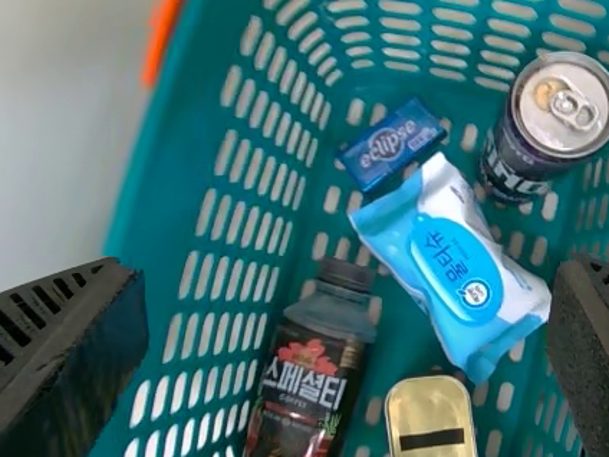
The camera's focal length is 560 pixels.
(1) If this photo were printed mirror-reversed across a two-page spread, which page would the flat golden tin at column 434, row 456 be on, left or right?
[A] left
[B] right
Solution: [A] left
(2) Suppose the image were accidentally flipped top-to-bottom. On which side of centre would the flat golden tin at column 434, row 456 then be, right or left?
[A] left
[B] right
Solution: [B] right
